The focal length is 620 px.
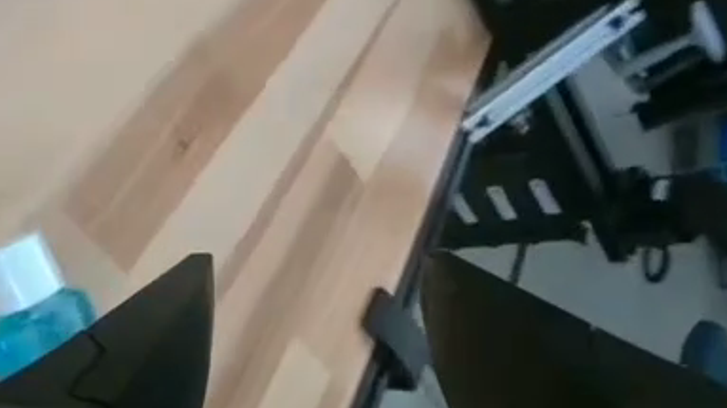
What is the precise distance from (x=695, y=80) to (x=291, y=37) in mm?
2279

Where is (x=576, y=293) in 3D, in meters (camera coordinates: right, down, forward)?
(0.857, 0.361, 2.716)

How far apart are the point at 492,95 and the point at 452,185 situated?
80 millimetres

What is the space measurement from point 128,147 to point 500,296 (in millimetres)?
185

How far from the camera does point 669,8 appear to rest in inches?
18.32

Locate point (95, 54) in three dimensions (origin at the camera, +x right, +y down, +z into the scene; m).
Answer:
(-0.104, -0.058, 0.225)

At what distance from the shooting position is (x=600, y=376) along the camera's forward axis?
0.068m

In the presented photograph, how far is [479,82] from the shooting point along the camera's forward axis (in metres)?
0.500

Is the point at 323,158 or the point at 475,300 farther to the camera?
the point at 323,158

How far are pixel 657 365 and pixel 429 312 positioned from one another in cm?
4.0

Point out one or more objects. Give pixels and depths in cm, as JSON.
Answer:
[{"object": "white cap", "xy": [19, 274], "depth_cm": 17.9}]

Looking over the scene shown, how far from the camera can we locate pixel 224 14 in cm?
28.3

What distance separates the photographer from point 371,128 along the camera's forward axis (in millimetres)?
369

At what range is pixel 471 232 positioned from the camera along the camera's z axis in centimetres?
68.1

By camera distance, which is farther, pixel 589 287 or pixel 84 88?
pixel 589 287

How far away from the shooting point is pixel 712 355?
2272 mm

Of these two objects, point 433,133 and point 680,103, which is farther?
point 680,103

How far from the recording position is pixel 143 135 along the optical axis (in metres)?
0.238
